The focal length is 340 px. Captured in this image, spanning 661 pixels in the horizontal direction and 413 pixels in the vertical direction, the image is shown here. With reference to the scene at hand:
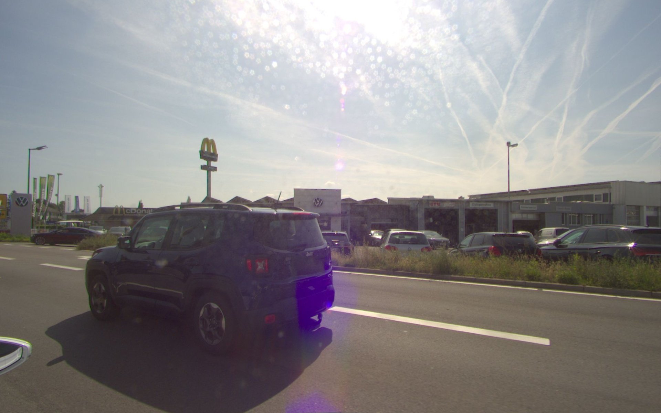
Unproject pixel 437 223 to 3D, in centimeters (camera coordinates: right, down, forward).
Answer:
(1429, 136, 4528)

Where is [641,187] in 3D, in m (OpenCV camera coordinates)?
(39.44, -3.08, 42.92)

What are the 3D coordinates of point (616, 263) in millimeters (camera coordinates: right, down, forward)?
(5968, 1020, 7062)

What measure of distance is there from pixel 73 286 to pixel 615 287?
11351mm

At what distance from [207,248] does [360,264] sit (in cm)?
632

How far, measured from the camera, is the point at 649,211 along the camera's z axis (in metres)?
50.4

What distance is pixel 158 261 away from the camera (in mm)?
4205

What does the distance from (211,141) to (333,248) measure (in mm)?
49877

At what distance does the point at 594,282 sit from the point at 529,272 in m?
1.14

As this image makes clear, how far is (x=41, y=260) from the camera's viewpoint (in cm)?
1268

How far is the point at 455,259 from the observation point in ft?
28.3

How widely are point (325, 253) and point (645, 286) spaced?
21.5ft

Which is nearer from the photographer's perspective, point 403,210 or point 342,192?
point 342,192

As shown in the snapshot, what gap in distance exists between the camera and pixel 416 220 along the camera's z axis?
1310 inches

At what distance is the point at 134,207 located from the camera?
49.9m

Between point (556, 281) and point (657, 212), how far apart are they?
5485cm

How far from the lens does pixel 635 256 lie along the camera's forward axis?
7264 millimetres

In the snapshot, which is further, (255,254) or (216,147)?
(216,147)

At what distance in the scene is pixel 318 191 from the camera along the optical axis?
103 ft

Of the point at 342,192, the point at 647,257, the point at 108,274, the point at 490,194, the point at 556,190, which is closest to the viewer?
the point at 108,274

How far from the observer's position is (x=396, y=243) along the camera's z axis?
1098 cm

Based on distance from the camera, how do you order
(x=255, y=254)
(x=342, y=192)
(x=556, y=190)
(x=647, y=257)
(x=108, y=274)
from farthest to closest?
(x=556, y=190)
(x=342, y=192)
(x=647, y=257)
(x=108, y=274)
(x=255, y=254)

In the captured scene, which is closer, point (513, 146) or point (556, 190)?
point (513, 146)
